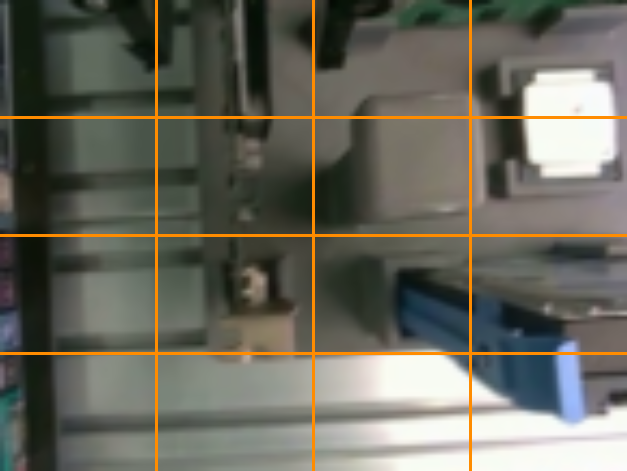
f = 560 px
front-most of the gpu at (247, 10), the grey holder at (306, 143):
the gpu
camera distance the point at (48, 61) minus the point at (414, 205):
13 centimeters
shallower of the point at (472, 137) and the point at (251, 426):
the point at (472, 137)
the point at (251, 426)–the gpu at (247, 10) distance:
19 centimeters
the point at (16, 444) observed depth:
23 centimeters
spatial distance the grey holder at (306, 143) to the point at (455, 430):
16 centimeters
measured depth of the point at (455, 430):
28 centimeters
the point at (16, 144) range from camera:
25 centimeters
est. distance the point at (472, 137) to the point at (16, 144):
21 centimeters
